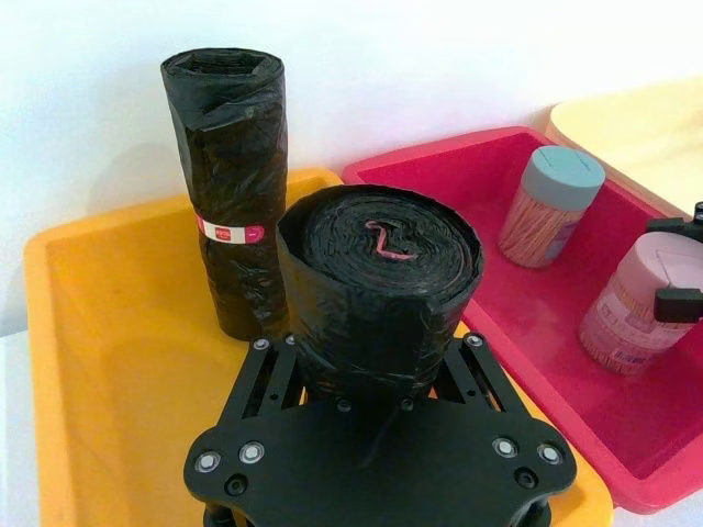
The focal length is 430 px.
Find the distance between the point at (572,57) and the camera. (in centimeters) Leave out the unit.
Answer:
36.2
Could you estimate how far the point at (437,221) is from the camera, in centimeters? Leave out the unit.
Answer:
12.1
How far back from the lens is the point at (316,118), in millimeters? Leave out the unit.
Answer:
283
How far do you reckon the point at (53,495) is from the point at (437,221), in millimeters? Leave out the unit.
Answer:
161
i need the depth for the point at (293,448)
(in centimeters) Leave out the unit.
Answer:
10.0
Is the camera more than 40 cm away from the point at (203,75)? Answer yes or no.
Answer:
No
